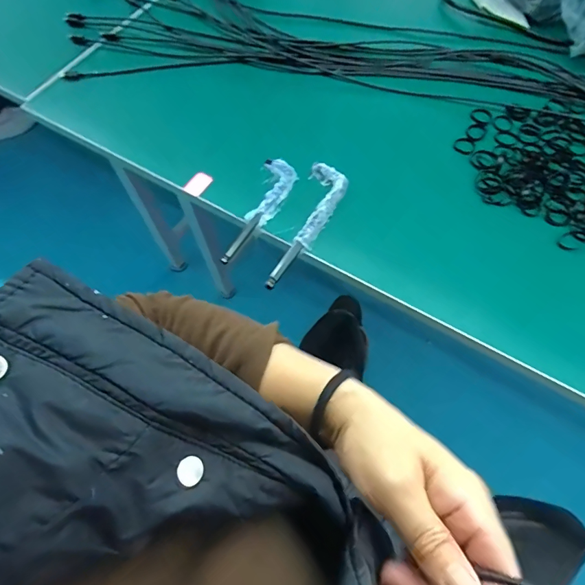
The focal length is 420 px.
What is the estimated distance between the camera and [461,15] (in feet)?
2.214

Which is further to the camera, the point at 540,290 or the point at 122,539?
the point at 540,290

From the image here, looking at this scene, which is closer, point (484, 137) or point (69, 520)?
point (69, 520)

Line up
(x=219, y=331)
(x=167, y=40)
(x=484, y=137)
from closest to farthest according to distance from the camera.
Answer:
(x=219, y=331), (x=484, y=137), (x=167, y=40)

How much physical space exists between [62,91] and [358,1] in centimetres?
57.3

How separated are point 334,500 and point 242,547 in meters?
0.048

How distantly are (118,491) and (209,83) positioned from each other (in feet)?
2.311

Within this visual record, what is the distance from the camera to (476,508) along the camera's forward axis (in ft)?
0.684

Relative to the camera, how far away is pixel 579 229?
0.470m

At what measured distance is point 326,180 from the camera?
52.1 cm

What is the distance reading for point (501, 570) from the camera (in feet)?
0.637

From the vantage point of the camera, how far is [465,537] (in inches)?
8.16

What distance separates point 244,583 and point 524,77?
2.235 feet

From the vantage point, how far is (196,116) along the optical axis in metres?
0.773

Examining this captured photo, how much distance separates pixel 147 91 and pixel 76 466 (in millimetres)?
666

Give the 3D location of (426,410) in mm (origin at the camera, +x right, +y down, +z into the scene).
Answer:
(311, 273, 968)

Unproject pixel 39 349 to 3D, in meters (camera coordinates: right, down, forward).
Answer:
(-0.090, 0.020, 0.148)

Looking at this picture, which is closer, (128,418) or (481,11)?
(128,418)

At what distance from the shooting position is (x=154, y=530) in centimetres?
15.7

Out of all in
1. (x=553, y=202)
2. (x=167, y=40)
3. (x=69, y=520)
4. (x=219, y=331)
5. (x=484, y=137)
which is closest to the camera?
(x=69, y=520)

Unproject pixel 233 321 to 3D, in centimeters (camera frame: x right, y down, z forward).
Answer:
(-4.7, 2.3, 32.9)

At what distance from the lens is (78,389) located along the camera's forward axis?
145 mm

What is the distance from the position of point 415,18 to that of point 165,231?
31.85 inches
